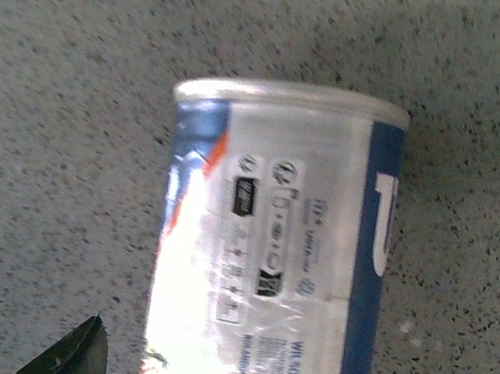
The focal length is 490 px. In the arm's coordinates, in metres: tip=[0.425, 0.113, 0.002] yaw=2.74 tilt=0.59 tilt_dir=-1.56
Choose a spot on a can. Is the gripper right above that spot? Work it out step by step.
Can: at (283, 180)
Where the gripper would land: (317, 312)
Gap right in the picture ≈ -0.009 m
Gap up in the picture ≈ 0.033 m
Picture right, in the arm's axes = (cos(yaw), sin(yaw)) = (cos(2.74), sin(2.74)) = (-0.920, 0.391)
Picture up, in the arm's axes = (-sin(yaw), cos(yaw)) = (-0.391, -0.920)
Move = gap right × picture right + gap up × picture up = -0.009 × (-0.920, 0.391) + 0.033 × (-0.391, -0.920) = (-0.005, -0.034) m
Target = tip + move = (0.425, 0.113) + (-0.005, -0.034) = (0.420, 0.079) m
Distance to move = √((-0.005)² + (-0.034)²) = 0.034 m
Lined up (within 0.02 m)? 0.034 ≥ 0.02, so no
